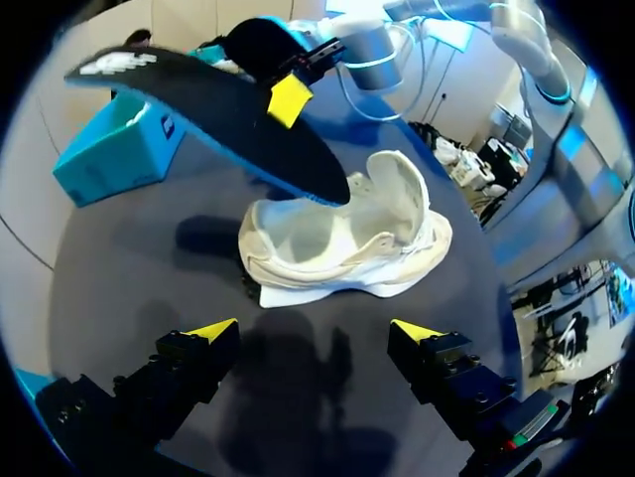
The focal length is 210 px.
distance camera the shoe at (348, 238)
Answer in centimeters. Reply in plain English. In camera coordinates, the shoe at (348, 238) has a depth of 25.6 cm.
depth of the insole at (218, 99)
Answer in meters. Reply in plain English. The insole at (218, 99) appears at a camera distance of 0.082 m.
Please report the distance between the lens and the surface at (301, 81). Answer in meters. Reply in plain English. The camera is separated from the surface at (301, 81) by 0.123 m.
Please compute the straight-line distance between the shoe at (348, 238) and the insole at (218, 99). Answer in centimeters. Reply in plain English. The distance from the shoe at (348, 238) to the insole at (218, 99) is 20.8 cm.
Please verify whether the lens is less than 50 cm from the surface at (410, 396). Yes.
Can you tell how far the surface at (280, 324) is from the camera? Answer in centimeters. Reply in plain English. The surface at (280, 324) sits 22.8 cm from the camera.
